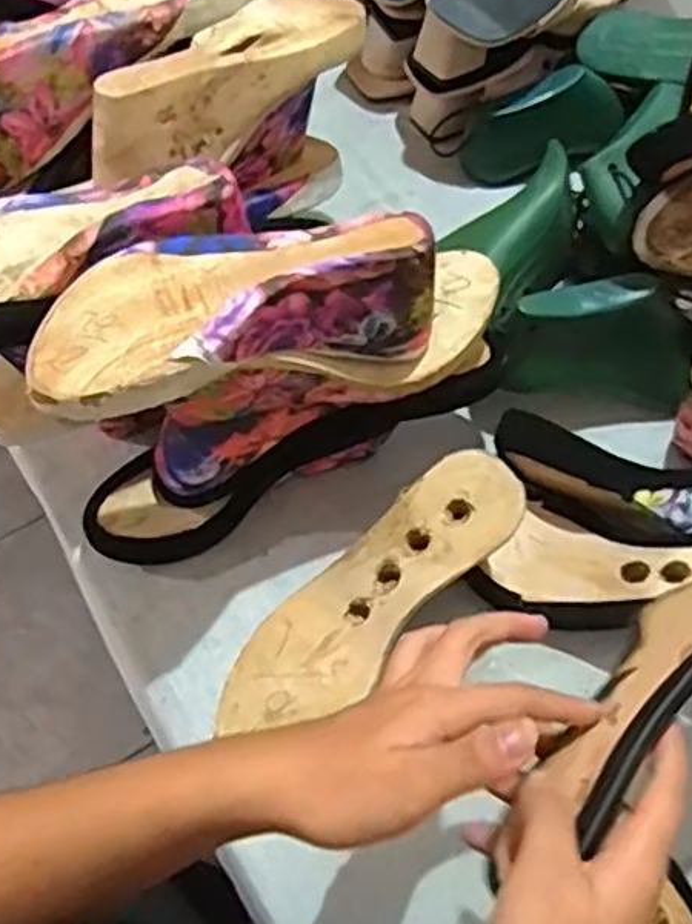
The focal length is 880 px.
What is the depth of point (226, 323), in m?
0.428
